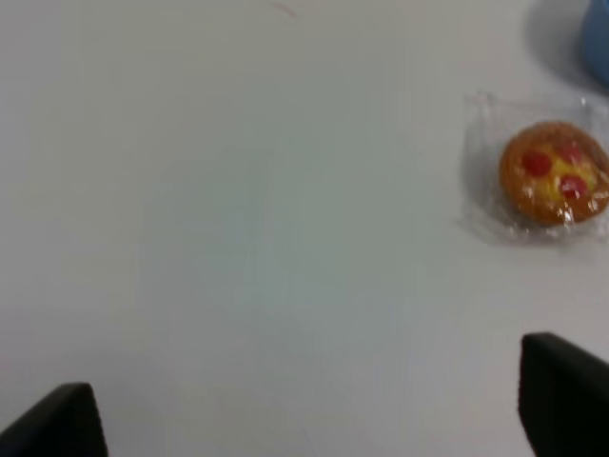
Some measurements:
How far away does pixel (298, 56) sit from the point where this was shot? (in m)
0.455 m.
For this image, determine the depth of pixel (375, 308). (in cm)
36.8 cm.
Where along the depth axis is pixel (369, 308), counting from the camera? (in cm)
36.8 cm.
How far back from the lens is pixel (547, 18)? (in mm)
476 mm.
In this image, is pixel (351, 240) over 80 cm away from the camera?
No.
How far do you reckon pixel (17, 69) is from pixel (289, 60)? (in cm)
20.8 cm.
